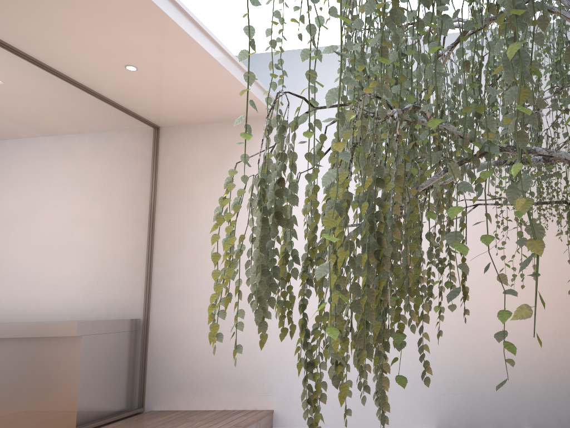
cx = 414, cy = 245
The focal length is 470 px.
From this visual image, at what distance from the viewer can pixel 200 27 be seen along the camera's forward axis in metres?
2.92

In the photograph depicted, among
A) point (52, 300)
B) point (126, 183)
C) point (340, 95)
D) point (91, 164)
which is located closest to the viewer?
point (340, 95)

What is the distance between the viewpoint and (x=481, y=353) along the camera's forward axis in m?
3.61

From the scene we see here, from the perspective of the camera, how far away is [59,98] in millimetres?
3200

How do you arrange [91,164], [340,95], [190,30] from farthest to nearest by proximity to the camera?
[91,164] → [190,30] → [340,95]

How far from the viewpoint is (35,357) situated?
2.97 m

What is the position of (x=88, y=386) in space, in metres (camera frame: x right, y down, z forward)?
(-2.34, 1.01, 3.37)

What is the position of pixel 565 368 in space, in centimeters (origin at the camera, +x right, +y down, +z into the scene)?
(113, 92, 352)

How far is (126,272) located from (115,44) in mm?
1756

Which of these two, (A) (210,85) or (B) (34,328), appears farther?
(A) (210,85)

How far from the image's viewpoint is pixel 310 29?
980 mm

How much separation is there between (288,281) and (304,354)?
281cm

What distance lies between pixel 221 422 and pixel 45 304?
1.41 meters

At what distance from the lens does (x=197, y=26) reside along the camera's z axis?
2906mm

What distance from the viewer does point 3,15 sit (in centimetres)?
258

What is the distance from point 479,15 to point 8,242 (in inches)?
124

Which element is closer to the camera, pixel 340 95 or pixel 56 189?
pixel 340 95

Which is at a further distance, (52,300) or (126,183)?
(126,183)

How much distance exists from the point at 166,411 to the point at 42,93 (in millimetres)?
2528

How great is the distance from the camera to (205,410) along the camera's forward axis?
3833mm

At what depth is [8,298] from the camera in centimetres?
281

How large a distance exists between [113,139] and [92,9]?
1347 mm

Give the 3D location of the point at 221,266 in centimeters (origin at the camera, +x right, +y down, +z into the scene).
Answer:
(-165, 18, 397)
